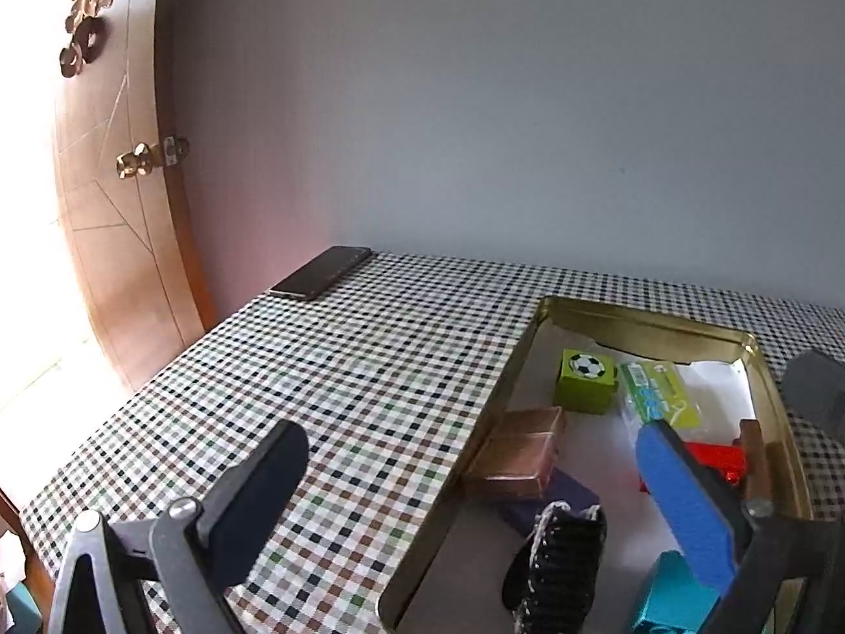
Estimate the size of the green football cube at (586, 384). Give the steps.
Real size ≈ 4.2 cm
Endpoints: (582, 412), (592, 354)
Size in the image = √((592 - 582)² + (412 - 354)²) = 59 px
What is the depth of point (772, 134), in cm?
36.1
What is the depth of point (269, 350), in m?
0.354
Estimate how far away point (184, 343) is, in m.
0.725
